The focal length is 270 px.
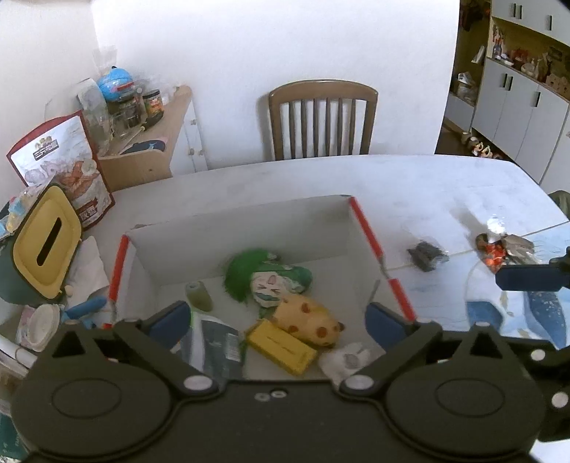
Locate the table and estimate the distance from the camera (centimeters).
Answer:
[395,185], 49.1 centimeters

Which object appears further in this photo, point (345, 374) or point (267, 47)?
point (267, 47)

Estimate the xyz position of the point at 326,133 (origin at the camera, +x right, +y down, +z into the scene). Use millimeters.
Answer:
(175, -409, 1089)

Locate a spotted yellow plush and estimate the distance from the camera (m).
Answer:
[307,315], 0.265 m

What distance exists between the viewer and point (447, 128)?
2405 mm

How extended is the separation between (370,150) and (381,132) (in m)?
0.11

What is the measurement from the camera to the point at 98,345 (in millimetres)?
71

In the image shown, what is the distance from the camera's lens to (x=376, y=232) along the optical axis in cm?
40.8

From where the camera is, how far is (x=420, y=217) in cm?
43.0

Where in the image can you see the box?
(362,225)

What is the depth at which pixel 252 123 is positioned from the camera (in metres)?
1.10

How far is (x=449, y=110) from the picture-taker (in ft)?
7.77

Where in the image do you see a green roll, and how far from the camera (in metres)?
(199, 295), 0.291 metres

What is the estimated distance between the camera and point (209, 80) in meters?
0.93

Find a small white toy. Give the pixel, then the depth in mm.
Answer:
(344, 360), 248 mm

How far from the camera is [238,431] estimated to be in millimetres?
42

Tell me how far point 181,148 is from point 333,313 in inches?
23.48

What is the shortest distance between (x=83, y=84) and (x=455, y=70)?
319.3cm

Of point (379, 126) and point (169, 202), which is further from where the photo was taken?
point (379, 126)

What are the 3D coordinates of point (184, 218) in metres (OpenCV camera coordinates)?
(-0.111, -0.014, 0.288)

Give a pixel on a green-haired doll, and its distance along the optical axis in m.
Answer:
[271, 276], 0.308 m

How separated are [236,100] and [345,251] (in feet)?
2.95

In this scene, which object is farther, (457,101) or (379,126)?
(457,101)
